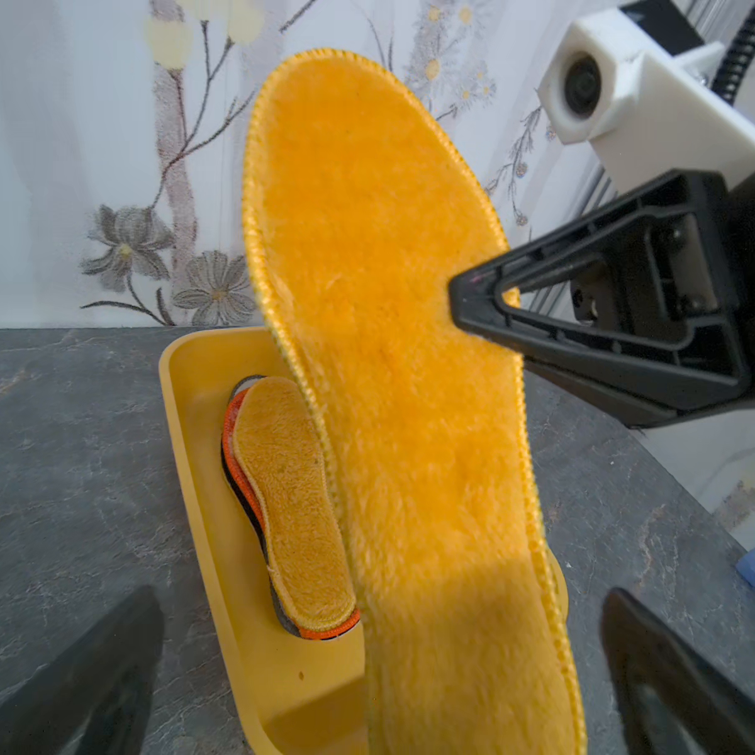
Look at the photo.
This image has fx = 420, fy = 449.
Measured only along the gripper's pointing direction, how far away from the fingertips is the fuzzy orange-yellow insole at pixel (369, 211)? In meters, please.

0.077

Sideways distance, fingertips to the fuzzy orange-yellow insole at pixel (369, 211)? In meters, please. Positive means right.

-0.005

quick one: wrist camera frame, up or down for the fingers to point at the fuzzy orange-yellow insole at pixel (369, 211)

up

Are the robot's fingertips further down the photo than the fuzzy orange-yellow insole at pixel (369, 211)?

yes

